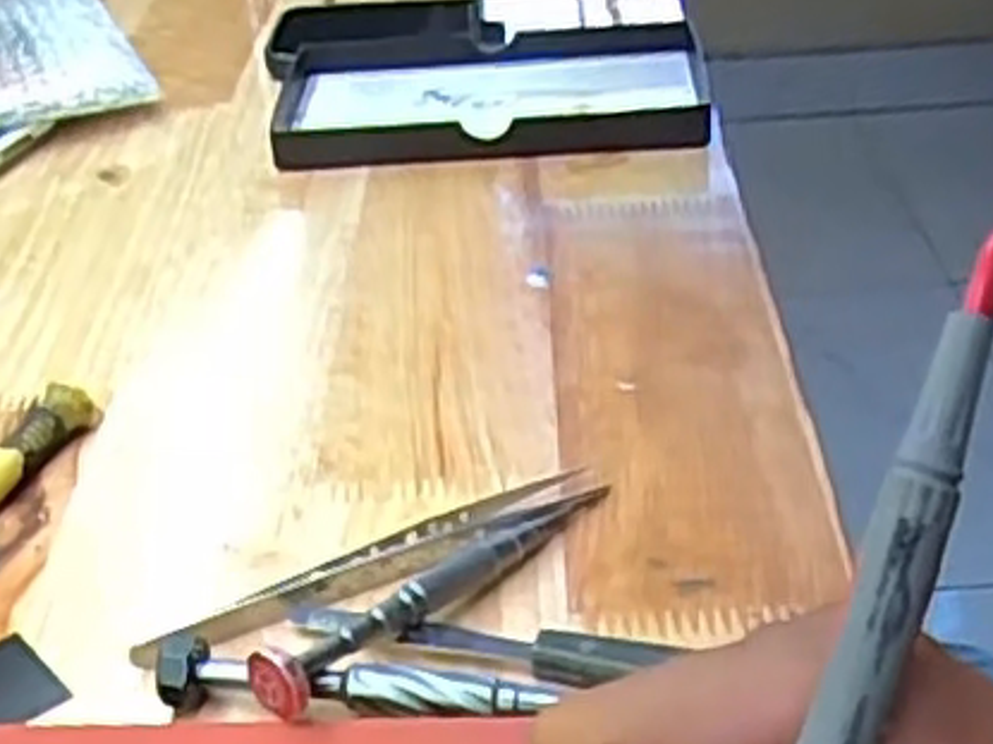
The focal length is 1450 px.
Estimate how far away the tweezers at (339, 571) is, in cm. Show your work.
Opposite edges: (137, 666), (587, 474)
Real size across the line of sight ~ 12.6 cm
Size in the image = sqrt((587 - 137)**2 + (666 - 474)**2) = 489 px
Depth = focal length * real size / size in the image = 1450 * 12.6 / 489 = 37.4 cm
